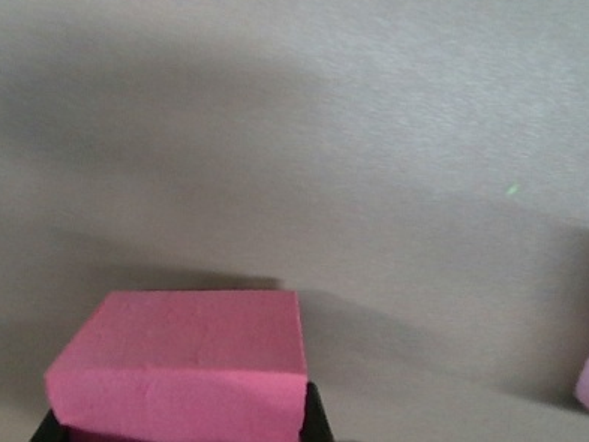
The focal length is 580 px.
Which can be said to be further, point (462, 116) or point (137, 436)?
point (462, 116)

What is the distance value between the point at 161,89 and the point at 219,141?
0.03 m

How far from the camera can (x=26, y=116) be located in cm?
17.7

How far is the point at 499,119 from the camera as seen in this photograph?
184 mm

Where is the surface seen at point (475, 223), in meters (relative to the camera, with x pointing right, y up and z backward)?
(0.057, -0.001, -0.191)

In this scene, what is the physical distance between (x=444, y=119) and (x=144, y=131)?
0.306 ft

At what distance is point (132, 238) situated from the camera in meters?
0.19

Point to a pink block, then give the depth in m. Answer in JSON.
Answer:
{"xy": [182, 396], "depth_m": 0.125}

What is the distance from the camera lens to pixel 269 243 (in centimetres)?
19.0

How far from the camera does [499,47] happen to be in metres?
0.18

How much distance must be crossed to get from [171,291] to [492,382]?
111 mm

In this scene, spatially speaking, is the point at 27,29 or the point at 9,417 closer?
the point at 27,29

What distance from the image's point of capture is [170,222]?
0.19 meters

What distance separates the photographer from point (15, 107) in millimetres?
176

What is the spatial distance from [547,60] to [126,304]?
0.14 m

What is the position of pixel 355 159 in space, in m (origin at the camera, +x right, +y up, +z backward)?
(0.019, 0.019, -0.185)

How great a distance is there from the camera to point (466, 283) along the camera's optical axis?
196 millimetres

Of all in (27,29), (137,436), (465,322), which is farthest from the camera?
(465,322)
